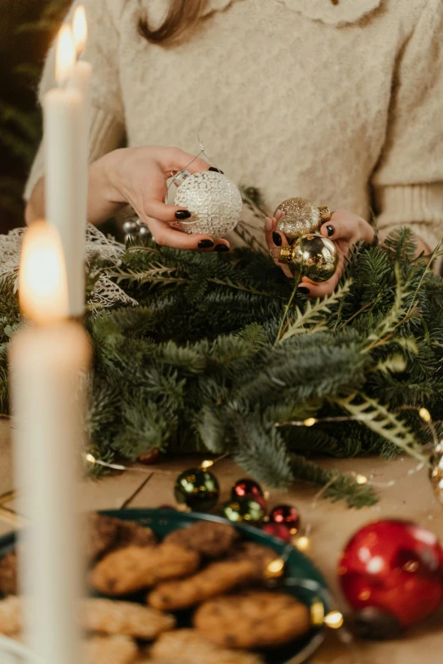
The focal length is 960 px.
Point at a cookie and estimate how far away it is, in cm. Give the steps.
Pixel: (209, 583)
Endpoints: (148, 603), (273, 557)
Apparent size = √((273 - 148)² + (603 - 557)²) = 133 px
Real size ≈ 8.6 cm
Distance = focal length × real size / apparent size = 960 × 8.6 / 133 = 62.1 cm
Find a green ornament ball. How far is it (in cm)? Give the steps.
Pixel: (197, 489)
Endpoints: (176, 481), (217, 498)
Apparent size = √((217 - 176)² + (498 - 481)²) = 44 px
Real size ≈ 3.6 cm
Distance = focal length × real size / apparent size = 960 × 3.6 / 44 = 78.5 cm
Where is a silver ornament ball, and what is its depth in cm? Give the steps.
Pixel: (210, 203)
Endpoints: (187, 176), (231, 230)
Apparent size = √((231 - 187)² + (230 - 176)²) = 70 px
Real size ≈ 6.8 cm
Distance = focal length × real size / apparent size = 960 × 6.8 / 70 = 93.3 cm
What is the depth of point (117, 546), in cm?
65.0
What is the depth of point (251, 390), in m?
0.815
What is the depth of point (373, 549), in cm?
62.7
